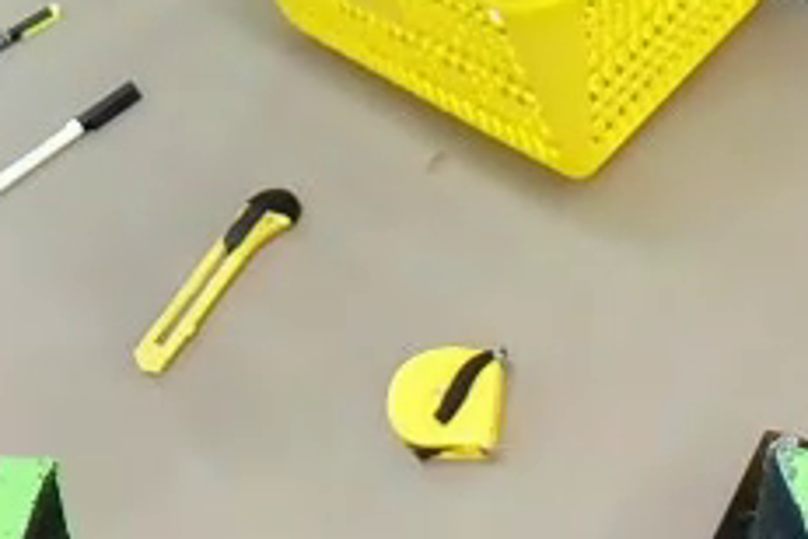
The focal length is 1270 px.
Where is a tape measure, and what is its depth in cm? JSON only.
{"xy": [452, 400], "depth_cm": 64.1}
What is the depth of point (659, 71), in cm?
73.5
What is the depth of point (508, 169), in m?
0.770
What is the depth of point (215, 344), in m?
0.734
